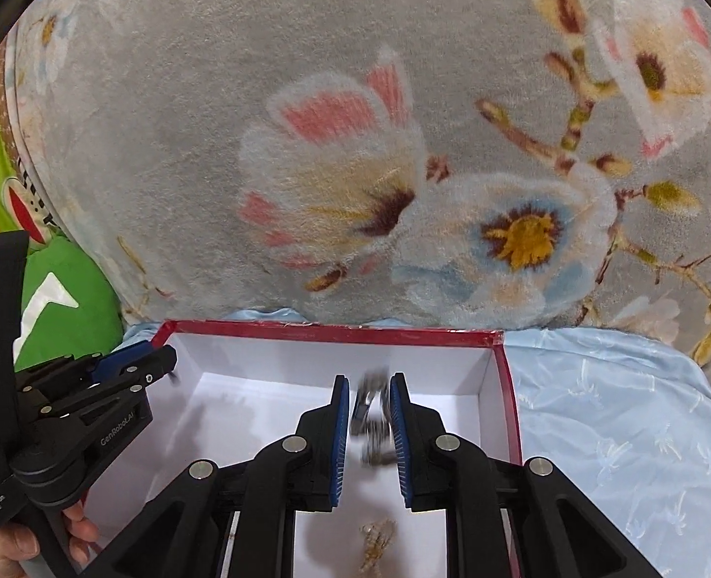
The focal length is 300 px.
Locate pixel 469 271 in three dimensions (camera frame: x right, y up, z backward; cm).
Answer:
(10.6, 1.7, -27.1)

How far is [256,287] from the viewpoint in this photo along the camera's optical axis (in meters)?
0.352

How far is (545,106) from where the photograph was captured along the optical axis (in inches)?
6.01

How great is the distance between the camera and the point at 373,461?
0.228 meters

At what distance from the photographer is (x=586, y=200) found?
0.187m

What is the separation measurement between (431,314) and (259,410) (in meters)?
0.211

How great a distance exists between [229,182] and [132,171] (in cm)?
13.7

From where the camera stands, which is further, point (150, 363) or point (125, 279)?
point (125, 279)

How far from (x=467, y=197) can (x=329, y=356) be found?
0.573ft

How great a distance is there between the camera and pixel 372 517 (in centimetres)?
18.8

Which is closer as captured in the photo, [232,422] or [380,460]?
[380,460]

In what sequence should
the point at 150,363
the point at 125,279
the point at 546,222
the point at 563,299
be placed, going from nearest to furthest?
the point at 150,363 → the point at 546,222 → the point at 563,299 → the point at 125,279

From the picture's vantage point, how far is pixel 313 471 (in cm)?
6.7

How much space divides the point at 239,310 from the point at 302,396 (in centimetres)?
16.2

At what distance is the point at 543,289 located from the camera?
263 millimetres

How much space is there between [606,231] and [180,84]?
38.7 centimetres

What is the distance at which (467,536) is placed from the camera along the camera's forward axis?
0.041 m

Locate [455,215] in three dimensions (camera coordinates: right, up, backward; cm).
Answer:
(8.1, 6.1, -23.8)

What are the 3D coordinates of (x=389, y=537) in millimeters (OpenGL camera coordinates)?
(23, -185, -172)

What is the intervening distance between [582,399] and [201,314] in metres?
0.486

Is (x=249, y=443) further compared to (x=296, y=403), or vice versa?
(x=296, y=403)

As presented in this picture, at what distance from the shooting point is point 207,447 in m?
0.255

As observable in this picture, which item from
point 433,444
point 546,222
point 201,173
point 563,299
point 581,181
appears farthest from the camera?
point 563,299
